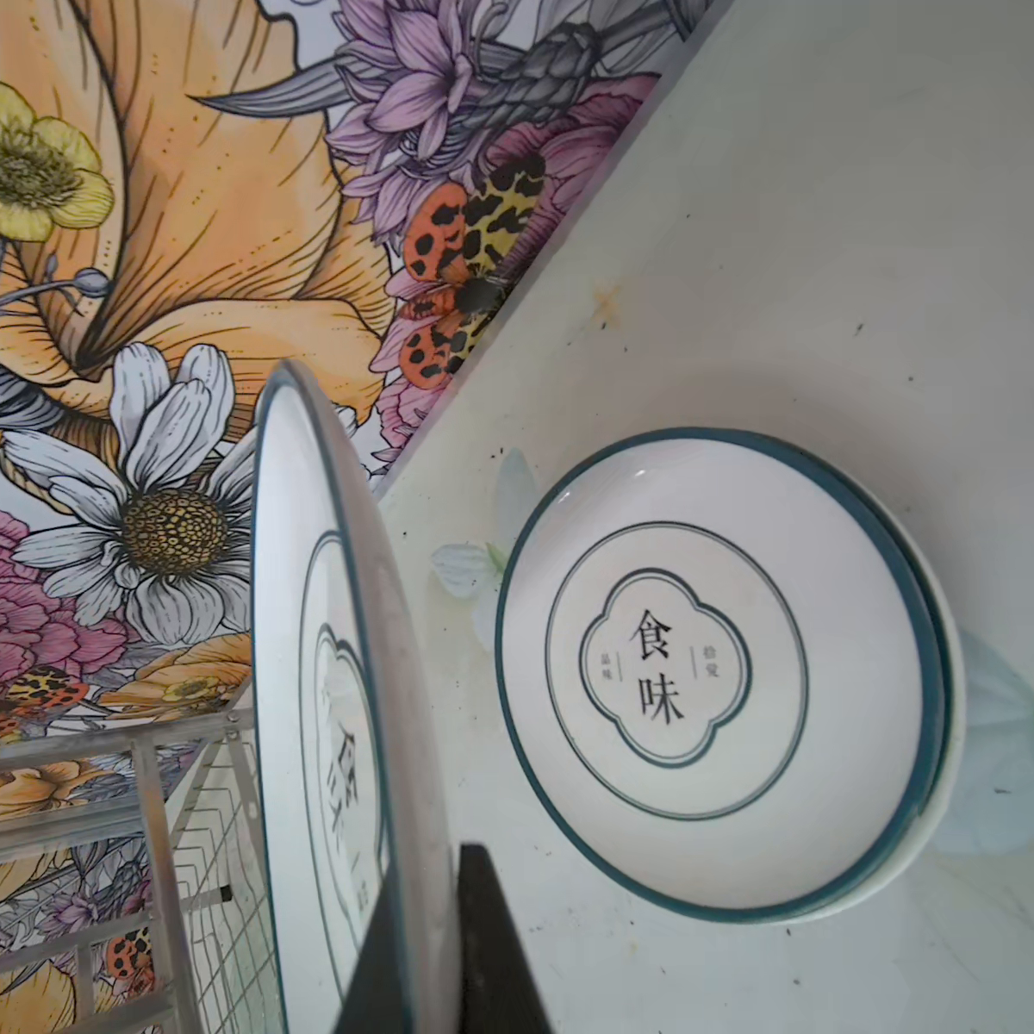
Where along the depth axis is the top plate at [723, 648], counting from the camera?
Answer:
9.1 inches
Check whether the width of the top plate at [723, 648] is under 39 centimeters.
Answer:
Yes
